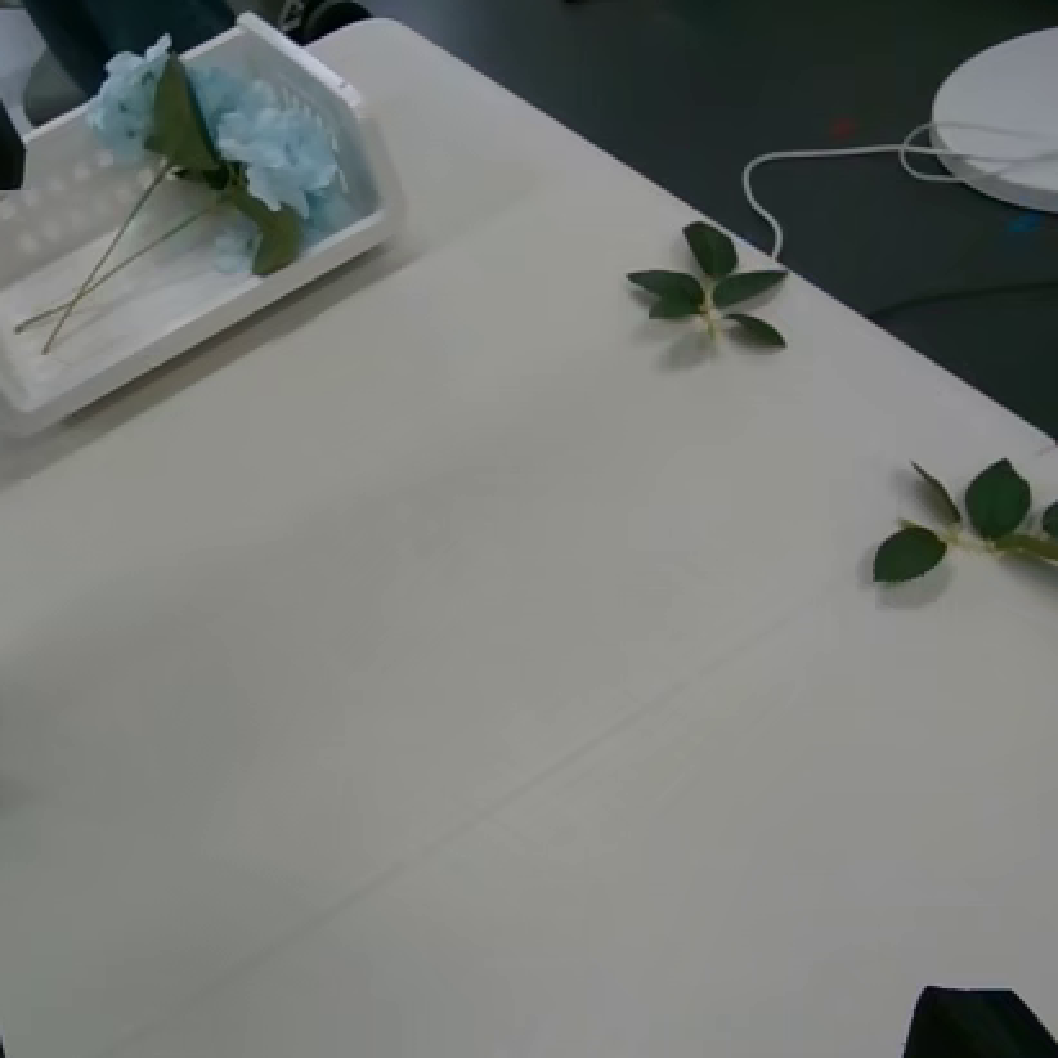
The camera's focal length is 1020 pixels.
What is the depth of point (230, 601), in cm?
64.2
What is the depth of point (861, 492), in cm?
57.7
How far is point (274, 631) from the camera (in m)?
0.617
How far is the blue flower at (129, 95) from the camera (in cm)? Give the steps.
Physical size ≈ 4.1 cm
Opposite edges: (102, 90), (153, 101)
Size in the image = √((153 − 102)² + (101 − 90)²) = 52 px
Distance from the camera = focal length × physical size / size in the image = 1020 × 4.1 / 52 = 80.4 cm
